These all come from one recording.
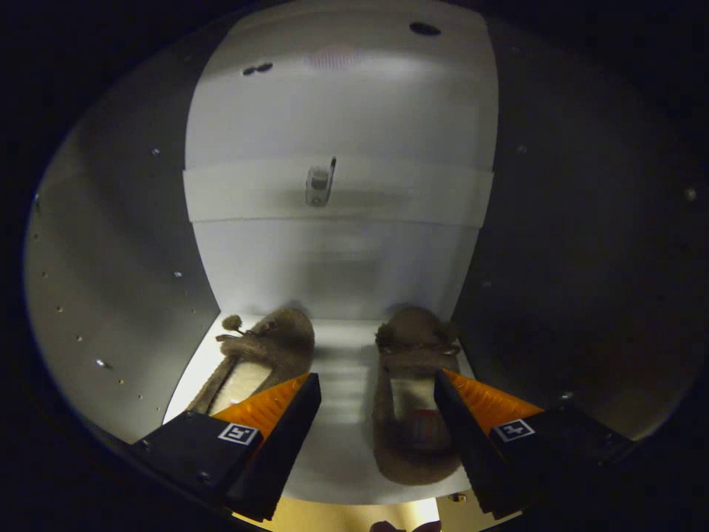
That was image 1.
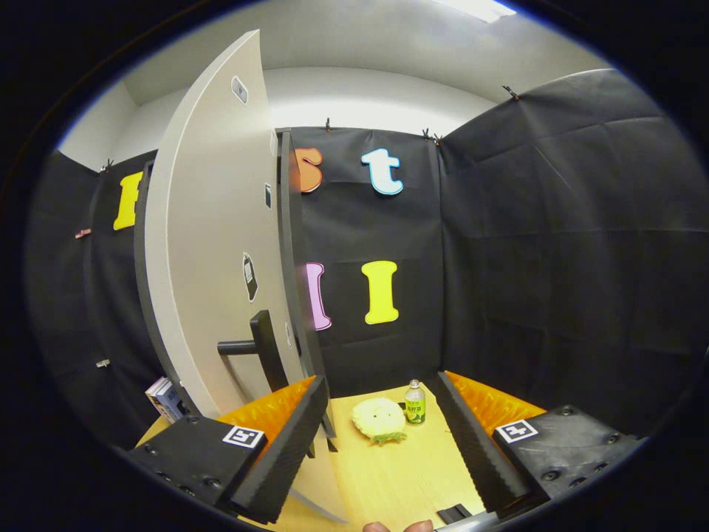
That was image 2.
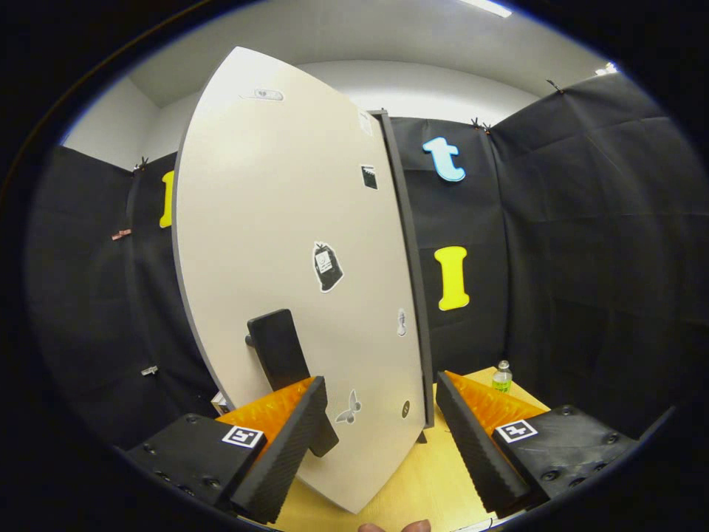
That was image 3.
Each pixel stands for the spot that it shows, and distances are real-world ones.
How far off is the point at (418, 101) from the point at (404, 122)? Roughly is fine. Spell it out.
Twenty-four centimetres.
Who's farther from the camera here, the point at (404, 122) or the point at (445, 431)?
The point at (404, 122).
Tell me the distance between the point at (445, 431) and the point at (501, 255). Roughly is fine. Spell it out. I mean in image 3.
Ninety centimetres.
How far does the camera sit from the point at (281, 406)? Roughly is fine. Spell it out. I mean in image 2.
Ten centimetres.
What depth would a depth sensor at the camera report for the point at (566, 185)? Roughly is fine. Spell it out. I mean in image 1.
Eleven centimetres.
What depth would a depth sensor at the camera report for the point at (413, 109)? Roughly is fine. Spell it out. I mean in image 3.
Ninety-five centimetres.
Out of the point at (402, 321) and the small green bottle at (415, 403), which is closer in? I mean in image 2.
The small green bottle at (415, 403).
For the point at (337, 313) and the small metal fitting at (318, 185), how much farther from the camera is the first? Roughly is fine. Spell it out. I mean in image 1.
Nine centimetres.
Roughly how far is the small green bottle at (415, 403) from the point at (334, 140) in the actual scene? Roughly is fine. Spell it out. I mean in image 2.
One hundred nineteen centimetres.
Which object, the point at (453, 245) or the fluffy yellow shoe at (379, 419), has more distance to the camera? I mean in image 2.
The point at (453, 245).
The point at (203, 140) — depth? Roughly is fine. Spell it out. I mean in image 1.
Nineteen centimetres.
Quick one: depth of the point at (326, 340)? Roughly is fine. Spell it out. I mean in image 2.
Ninety-four centimetres.
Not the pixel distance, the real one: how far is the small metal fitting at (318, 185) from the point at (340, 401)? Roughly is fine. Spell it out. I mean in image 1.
Twenty-four centimetres.
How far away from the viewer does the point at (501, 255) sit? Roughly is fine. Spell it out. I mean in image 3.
Ninety-nine centimetres.
